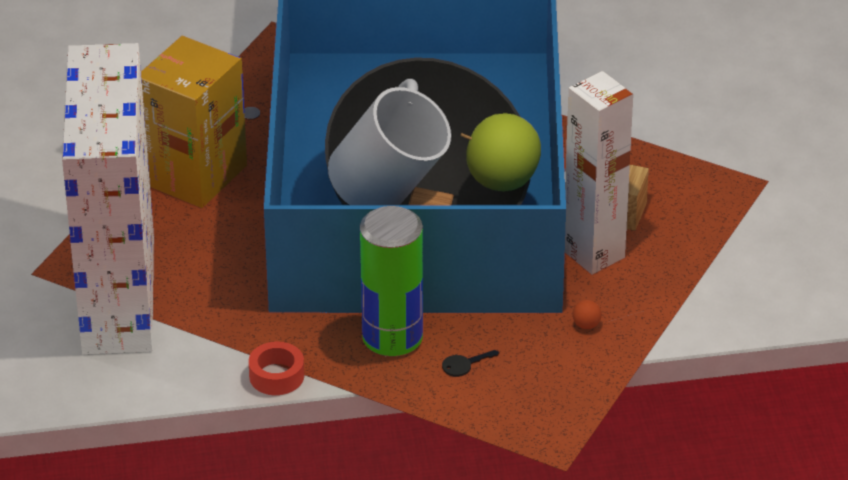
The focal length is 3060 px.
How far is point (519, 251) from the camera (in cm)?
265.8
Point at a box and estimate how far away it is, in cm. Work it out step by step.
Position in the image: (194, 120)
Edge pixels: (189, 38), (198, 206)
Apparent span = √((198 − 189)² + (206 − 38)²) = 168 px
True span ≈ 15.5 cm
Distance = focal length × true span ÷ apparent span = 3060 × 15.5 ÷ 168 = 282.3 cm
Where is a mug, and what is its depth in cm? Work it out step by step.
Position in the image: (390, 148)
Edge pixels: (345, 201), (431, 101)
Apparent span = √((431 − 345)² + (201 − 101)²) = 132 px
True span ≈ 11.6 cm
Distance = focal length × true span ÷ apparent span = 3060 × 11.6 ÷ 132 = 268.9 cm
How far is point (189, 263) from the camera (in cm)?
275.6
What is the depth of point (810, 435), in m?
3.652
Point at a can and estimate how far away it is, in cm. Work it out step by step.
Position in the image: (391, 281)
Edge pixels: (361, 281), (422, 281)
Apparent span = 422 − 361 = 61 px
True span ≈ 5.2 cm
Distance = focal length × true span ÷ apparent span = 3060 × 5.2 ÷ 61 = 260.9 cm
